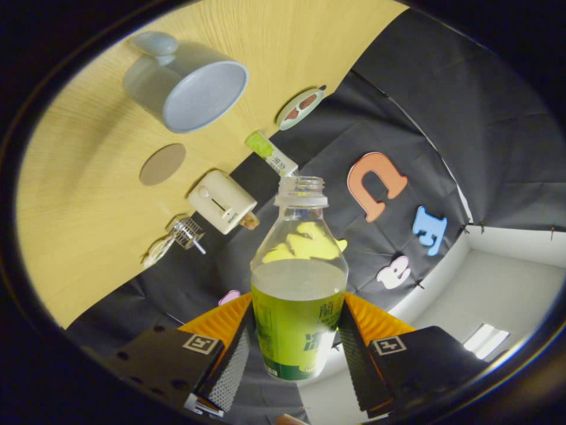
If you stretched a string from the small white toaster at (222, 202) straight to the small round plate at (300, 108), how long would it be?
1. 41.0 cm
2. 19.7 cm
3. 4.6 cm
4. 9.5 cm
1.
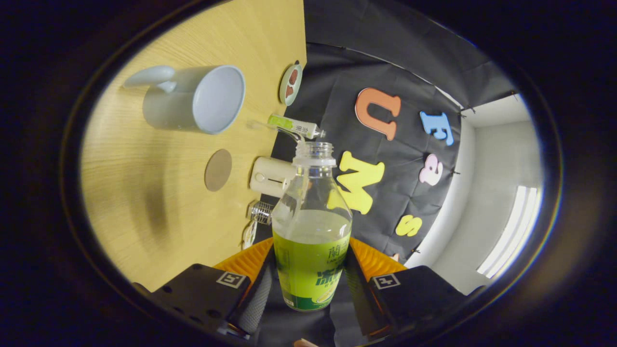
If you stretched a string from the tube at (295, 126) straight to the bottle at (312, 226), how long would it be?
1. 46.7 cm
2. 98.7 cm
1.
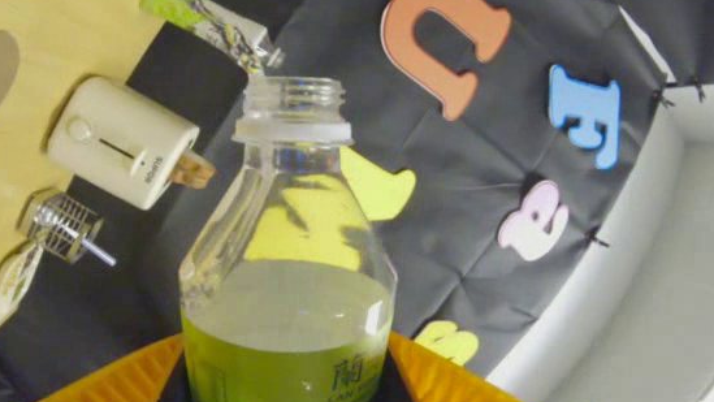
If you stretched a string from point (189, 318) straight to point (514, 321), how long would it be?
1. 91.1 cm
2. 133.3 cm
2.
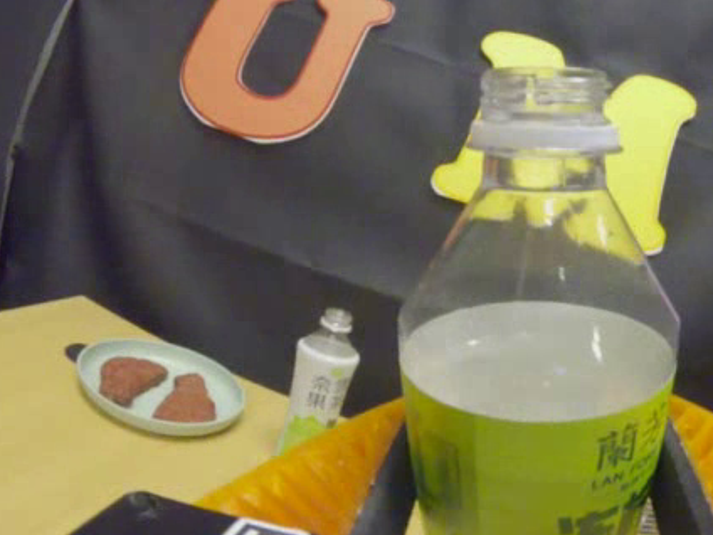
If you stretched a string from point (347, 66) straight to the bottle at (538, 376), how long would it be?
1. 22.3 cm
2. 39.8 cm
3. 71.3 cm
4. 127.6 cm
3.
